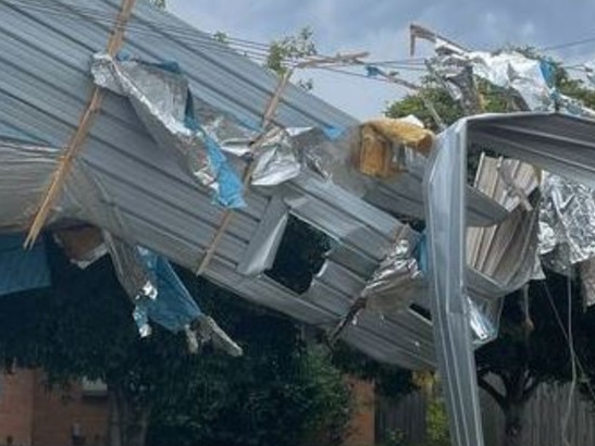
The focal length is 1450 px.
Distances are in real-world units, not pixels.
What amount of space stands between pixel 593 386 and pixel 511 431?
49.5 inches

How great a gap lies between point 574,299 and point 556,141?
175 inches

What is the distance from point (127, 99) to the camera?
535 inches

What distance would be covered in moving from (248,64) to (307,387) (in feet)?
38.0

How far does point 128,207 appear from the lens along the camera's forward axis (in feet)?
45.6

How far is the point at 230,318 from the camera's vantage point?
16.3 m

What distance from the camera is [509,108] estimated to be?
660 inches

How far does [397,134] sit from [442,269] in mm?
2066

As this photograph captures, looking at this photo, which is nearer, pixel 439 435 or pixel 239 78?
pixel 239 78

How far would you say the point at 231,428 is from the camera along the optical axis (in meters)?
24.7

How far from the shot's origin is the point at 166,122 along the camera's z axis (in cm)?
1343

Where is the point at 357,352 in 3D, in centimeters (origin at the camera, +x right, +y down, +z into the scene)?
(75, 163, 1826)

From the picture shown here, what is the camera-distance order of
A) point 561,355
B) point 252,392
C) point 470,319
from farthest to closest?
point 252,392, point 561,355, point 470,319

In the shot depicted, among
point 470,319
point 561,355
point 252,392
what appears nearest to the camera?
point 470,319

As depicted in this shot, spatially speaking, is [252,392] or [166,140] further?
[252,392]

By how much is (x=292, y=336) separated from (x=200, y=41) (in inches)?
164

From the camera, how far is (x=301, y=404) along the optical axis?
2541cm

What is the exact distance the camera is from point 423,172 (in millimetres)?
14952

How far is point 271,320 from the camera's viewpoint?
16.8m

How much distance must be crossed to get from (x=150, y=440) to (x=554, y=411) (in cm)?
803

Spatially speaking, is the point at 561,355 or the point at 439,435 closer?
the point at 561,355

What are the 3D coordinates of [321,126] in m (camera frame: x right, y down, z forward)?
(0.24, -0.98, 14.85)

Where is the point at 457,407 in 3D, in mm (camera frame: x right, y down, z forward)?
(1394, 1617, 12848)
